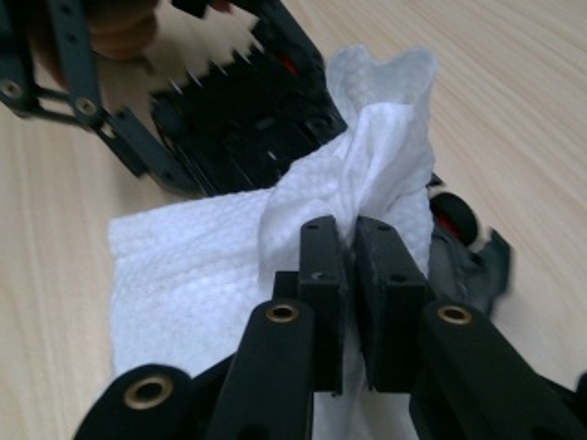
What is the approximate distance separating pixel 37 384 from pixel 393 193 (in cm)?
13.2

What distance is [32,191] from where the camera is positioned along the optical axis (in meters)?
0.187

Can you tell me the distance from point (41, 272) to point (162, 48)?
0.507 ft

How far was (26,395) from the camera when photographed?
13.3 cm

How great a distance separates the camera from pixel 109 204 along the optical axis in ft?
0.585

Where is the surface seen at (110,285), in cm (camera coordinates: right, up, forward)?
(-6.9, -2.5, 15.2)

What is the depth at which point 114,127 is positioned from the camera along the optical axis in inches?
5.78

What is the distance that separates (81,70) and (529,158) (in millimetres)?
181

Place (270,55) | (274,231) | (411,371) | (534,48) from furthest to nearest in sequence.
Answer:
(534,48), (270,55), (274,231), (411,371)

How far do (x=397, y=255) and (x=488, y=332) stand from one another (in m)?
0.023

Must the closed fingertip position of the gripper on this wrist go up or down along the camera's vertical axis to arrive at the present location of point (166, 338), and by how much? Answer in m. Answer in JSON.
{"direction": "down", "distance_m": 0.026}

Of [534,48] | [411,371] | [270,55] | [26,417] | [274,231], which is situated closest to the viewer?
[411,371]

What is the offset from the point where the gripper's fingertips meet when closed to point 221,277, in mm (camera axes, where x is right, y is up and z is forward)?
(-33, -10, 4)

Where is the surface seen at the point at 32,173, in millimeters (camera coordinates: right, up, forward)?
(-126, 23, 194)

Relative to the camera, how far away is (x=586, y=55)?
205 millimetres

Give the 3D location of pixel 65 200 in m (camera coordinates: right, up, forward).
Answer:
(-0.103, 0.009, 0.182)

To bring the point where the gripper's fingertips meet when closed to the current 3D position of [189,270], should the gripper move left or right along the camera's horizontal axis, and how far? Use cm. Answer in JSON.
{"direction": "left", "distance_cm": 4.3}

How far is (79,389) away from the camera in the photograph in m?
0.133

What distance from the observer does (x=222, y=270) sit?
0.117 m

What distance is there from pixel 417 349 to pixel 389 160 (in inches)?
1.76

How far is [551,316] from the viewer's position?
13.1 cm

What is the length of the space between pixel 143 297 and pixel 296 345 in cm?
7.8

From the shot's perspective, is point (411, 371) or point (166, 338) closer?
point (411, 371)

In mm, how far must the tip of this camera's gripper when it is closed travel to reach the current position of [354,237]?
15

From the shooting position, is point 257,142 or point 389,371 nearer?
point 389,371

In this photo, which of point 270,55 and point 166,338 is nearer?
point 166,338

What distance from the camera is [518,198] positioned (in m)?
0.159
